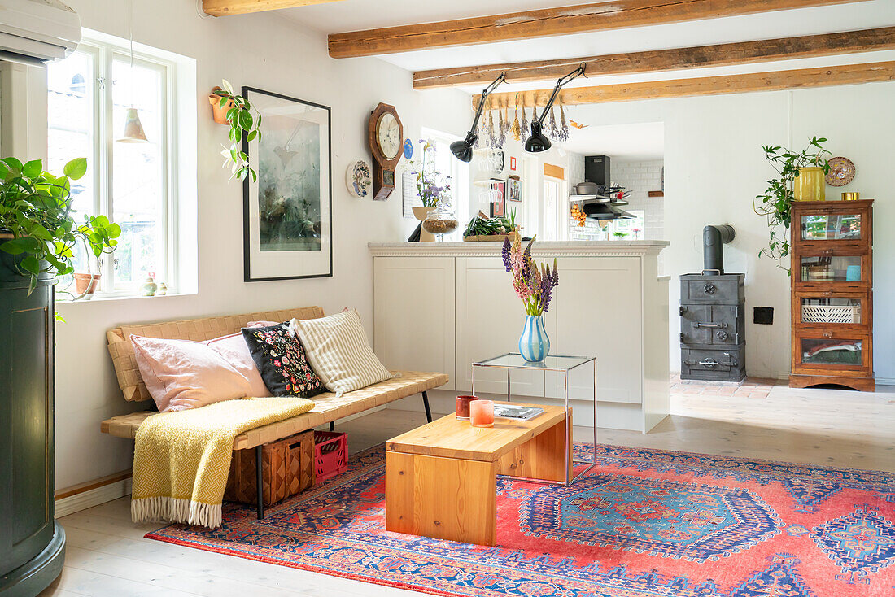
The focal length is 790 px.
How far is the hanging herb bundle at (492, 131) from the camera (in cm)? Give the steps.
Edge pixels: (489, 110), (497, 148)
Actual size ≈ 27.4 cm
Size in the image = √((497 − 489)² + (148 − 110)²) = 39 px
Distance from the camera = focal length × actual size ÷ size in the image = 790 × 27.4 ÷ 39 = 555.0 cm
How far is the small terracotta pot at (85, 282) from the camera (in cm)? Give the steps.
Edge pixels: (73, 277), (100, 277)
Actual size ≈ 12.1 cm
Size in the image = 100 − 73 = 27 px
Distance from the camera = focal length × actual size ÷ size in the image = 790 × 12.1 ÷ 27 = 354.0 cm
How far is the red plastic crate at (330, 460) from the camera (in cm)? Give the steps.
Edge pixels: (319, 430), (321, 482)
Actual size ≈ 26.2 cm
Size in the image = √((321 − 319)² + (482 − 430)²) = 52 px
Distance from the camera = focal length × actual size ÷ size in the image = 790 × 26.2 ÷ 52 = 398.0 cm
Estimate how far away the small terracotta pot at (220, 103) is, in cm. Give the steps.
Edge pixels: (219, 86), (219, 124)
Actual size ≈ 20.1 cm
Size in the image = 124 − 86 = 38 px
Distance from the camera = focal length × actual size ÷ size in the image = 790 × 20.1 ÷ 38 = 417.9 cm
